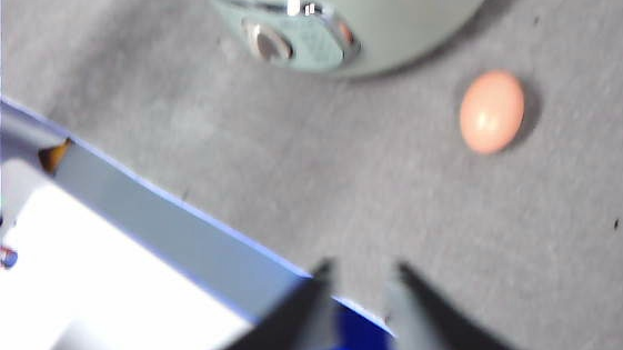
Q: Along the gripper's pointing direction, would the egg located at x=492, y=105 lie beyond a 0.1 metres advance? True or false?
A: True.
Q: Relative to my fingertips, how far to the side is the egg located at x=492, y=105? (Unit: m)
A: Right: 0.088 metres.
